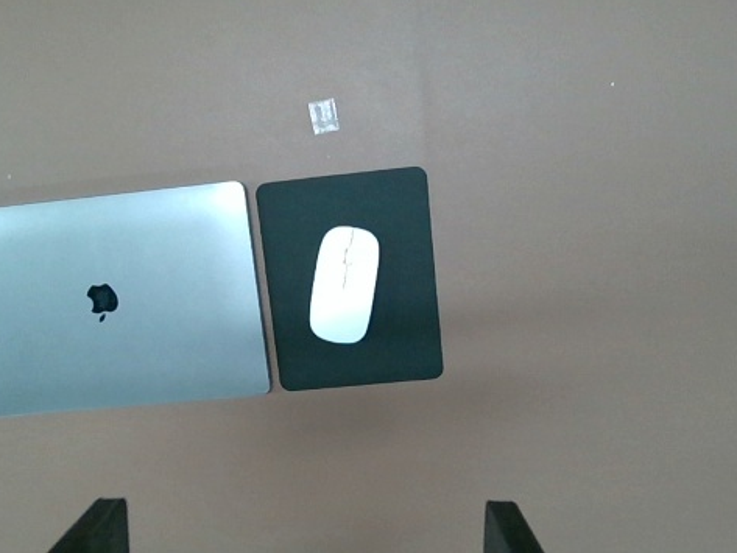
Which of the two, the white mouse or the silver MacBook, is physically smaller? the white mouse
I need the white mouse at the silver MacBook. Do I move it left or right in the picture? left
